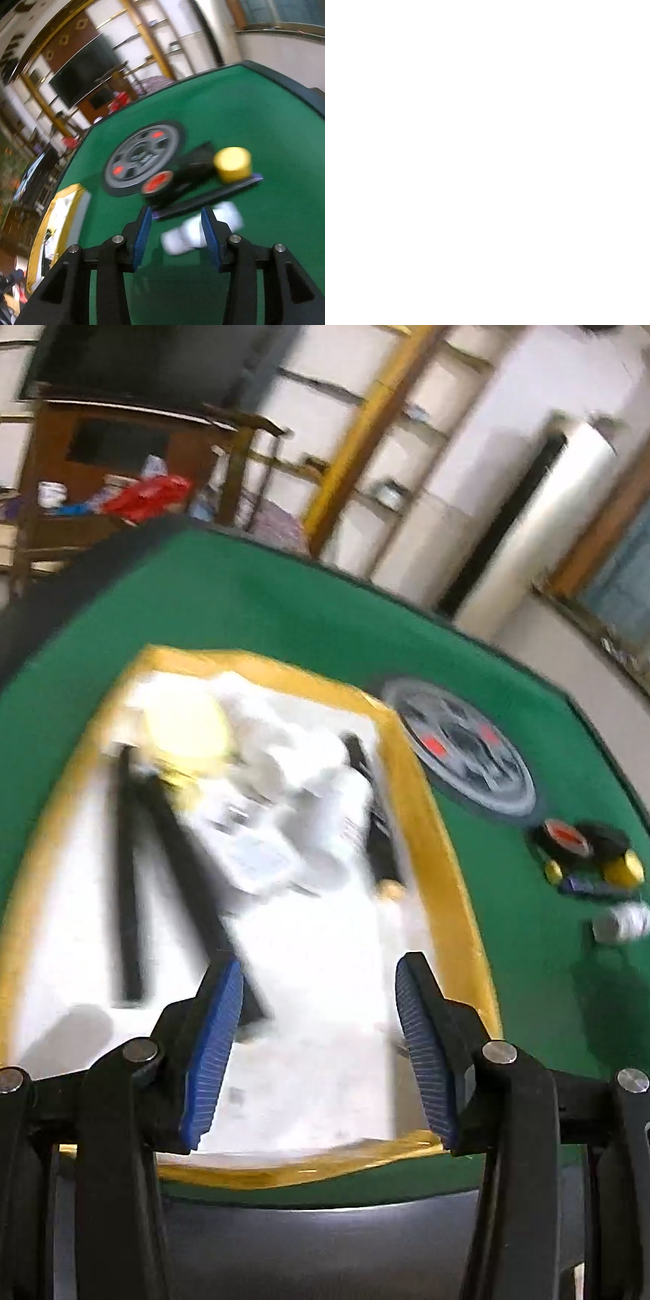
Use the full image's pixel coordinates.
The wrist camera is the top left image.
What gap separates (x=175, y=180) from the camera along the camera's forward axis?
20.5cm

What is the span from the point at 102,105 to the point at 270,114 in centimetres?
250.4

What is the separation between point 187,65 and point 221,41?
64.8 cm

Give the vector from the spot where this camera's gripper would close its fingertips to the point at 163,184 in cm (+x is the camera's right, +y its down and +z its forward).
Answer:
(-1.2, -1.2, 8.2)

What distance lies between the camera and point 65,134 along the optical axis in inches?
100.30

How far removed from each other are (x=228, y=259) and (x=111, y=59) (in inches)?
91.00

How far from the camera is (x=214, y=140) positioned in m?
0.262

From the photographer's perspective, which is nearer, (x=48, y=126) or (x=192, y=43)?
(x=192, y=43)

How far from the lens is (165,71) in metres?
1.864

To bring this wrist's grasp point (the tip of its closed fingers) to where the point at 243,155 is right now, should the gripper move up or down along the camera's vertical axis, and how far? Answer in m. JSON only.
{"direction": "up", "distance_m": 0.050}

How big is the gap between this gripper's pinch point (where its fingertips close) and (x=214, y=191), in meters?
0.075

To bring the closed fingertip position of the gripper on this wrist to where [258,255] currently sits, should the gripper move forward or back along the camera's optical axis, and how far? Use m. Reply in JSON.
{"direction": "back", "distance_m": 0.069}

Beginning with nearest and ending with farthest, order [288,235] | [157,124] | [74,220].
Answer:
[288,235]
[74,220]
[157,124]

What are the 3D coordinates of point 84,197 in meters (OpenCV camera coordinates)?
(-0.180, 0.077, 0.315)

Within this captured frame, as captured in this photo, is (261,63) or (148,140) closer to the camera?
(148,140)

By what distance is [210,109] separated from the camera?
34.3cm

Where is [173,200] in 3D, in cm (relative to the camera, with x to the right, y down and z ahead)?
(1.5, 5.3, 20.8)

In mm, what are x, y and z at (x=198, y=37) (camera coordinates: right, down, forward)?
(430, -1708, 1534)

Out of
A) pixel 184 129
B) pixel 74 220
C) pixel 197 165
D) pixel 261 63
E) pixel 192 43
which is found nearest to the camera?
pixel 197 165

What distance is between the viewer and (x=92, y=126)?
2.673 ft

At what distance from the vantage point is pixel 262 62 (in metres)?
1.070

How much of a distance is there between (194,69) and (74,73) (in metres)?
1.793

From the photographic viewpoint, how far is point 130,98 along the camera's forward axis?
59.74 inches

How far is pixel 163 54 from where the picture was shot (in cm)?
170.5

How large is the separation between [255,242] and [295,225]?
0.170 ft

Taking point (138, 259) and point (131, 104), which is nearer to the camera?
point (138, 259)

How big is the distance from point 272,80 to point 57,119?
3142mm
